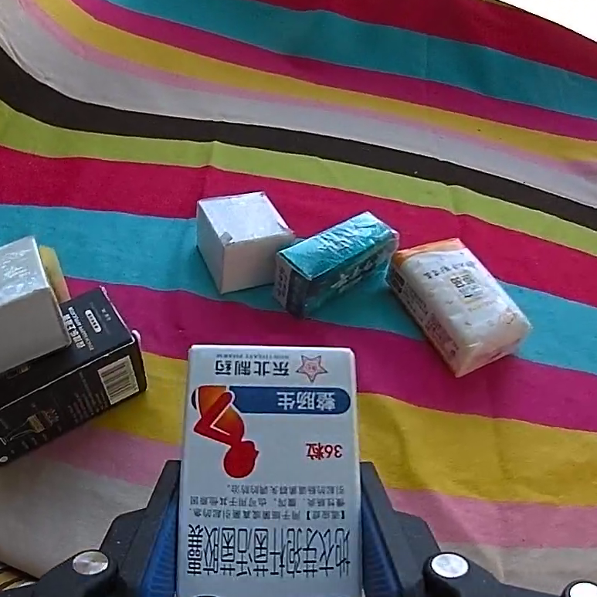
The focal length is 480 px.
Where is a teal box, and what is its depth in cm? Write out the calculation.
Position in the image: (334, 264)
Edge pixels: (317, 234), (350, 289)
Apparent span = √((350 − 317)² + (289 − 234)²) = 64 px
Real span ≈ 3.4 cm
Depth = focal length × real span / apparent span = 480 × 3.4 / 64 = 25.5 cm
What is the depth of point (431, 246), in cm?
25.7
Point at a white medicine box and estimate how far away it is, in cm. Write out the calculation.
Position in the image: (269, 480)
Edge pixels: (179, 488), (359, 491)
Apparent span = √((359 − 179)² + (491 − 488)²) = 180 px
Real span ≈ 3.8 cm
Depth = focal length × real span / apparent span = 480 × 3.8 / 180 = 10.1 cm
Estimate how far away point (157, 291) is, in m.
0.260
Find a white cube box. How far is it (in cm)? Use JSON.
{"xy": [5, 306], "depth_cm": 15.6}
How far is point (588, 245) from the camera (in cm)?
33.1
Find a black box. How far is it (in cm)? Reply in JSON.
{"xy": [52, 388], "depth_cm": 17.9}
